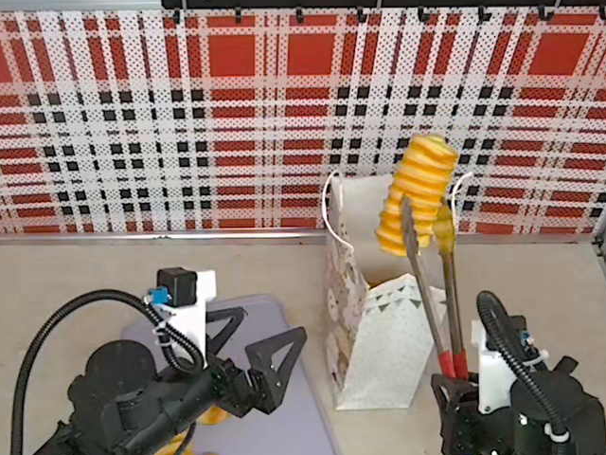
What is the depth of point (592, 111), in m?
1.079
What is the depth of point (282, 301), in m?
1.130
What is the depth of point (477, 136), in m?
1.130
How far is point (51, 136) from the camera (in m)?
1.125
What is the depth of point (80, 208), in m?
1.245
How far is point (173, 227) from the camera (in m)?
1.281
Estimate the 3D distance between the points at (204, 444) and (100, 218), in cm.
50.3
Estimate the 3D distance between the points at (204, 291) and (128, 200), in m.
0.659
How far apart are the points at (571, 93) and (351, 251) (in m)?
0.492
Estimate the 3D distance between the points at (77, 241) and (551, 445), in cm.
95.9
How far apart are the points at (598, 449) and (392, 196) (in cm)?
37.5
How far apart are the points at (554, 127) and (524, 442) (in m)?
0.716
